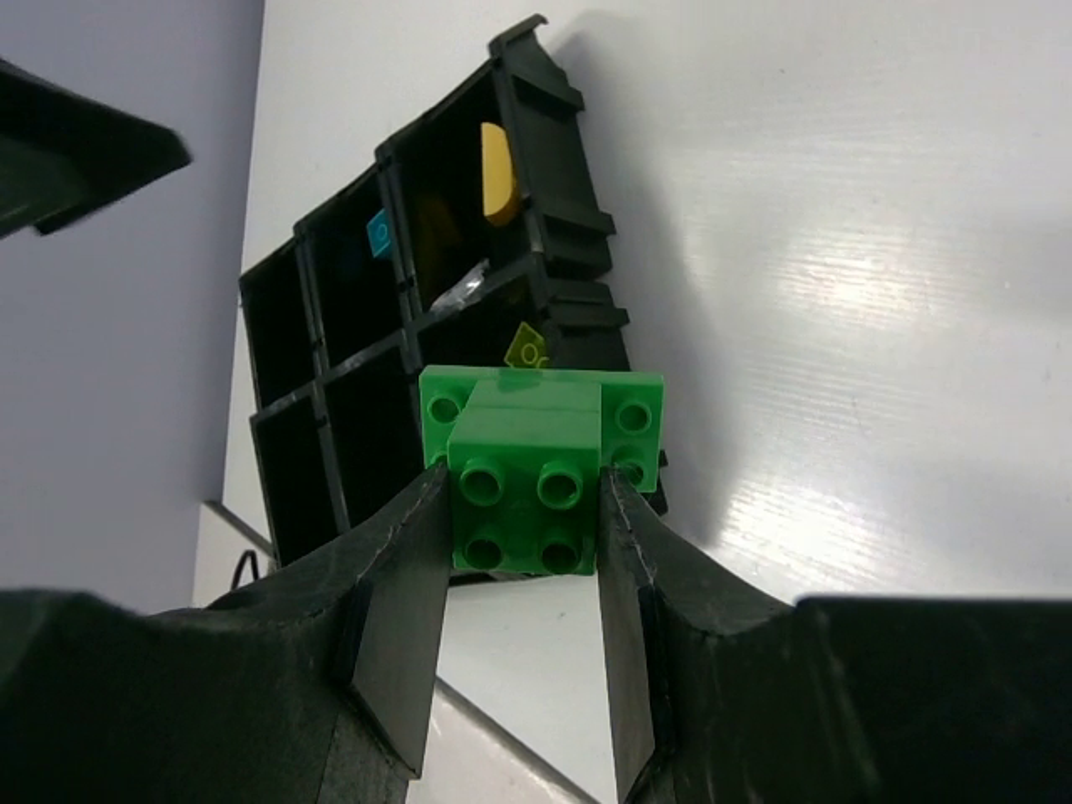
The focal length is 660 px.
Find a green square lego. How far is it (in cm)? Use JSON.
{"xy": [523, 464], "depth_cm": 14.2}
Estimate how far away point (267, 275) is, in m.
0.621
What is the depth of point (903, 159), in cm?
30.9
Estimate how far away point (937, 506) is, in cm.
30.3
